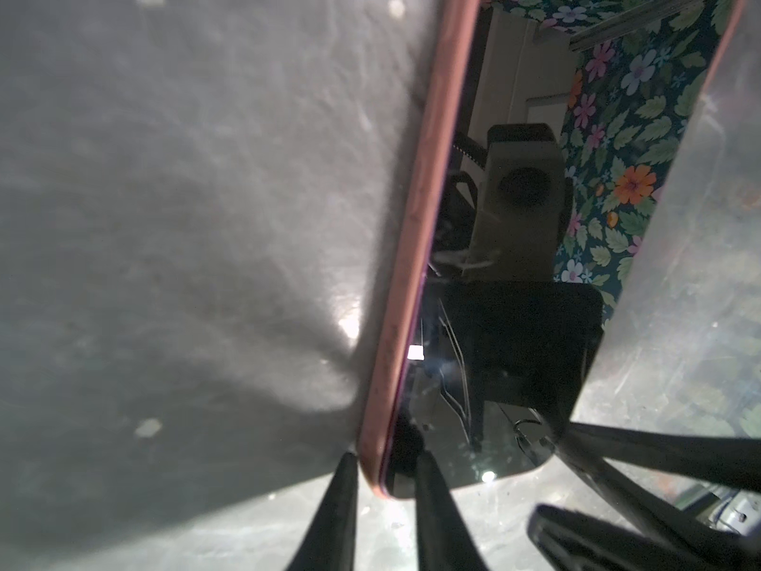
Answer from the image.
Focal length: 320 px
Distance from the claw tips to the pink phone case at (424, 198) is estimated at 0.074 m.
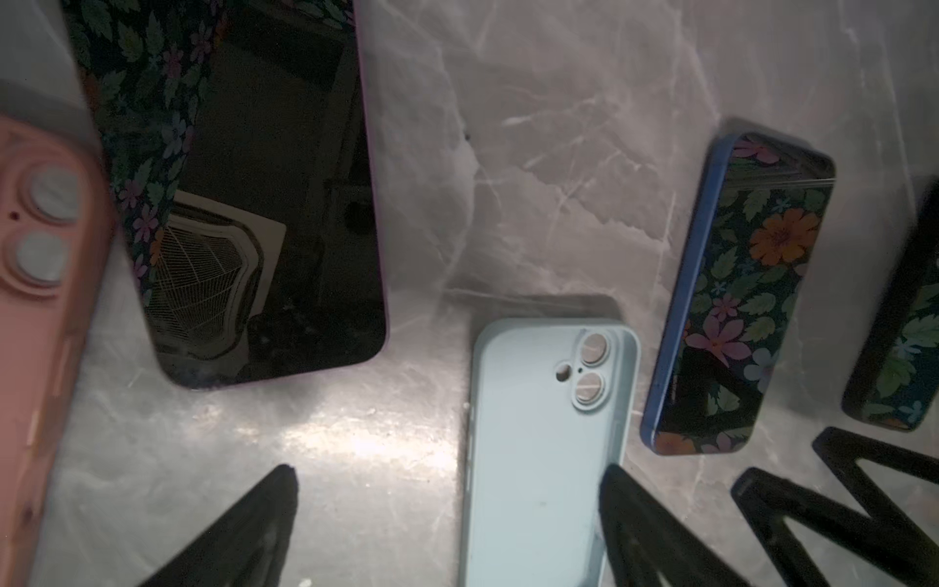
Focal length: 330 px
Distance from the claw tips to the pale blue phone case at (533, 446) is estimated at 0.071 m.
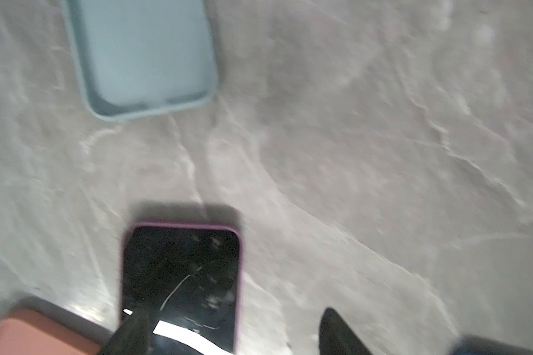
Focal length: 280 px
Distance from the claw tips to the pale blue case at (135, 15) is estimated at 0.157 m.
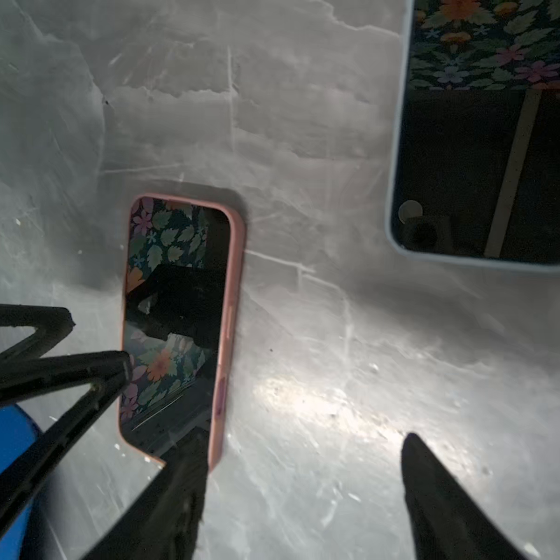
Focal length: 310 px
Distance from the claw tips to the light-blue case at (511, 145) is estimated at 0.128 m.
